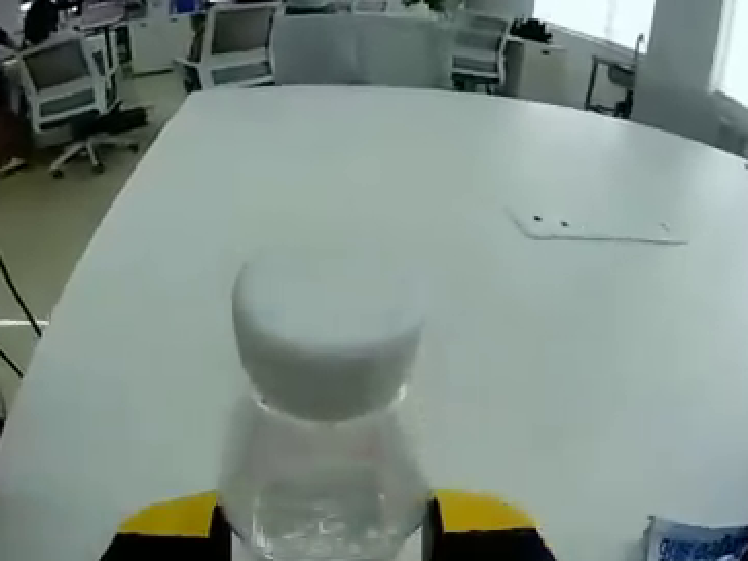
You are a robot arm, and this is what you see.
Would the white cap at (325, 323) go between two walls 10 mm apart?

No

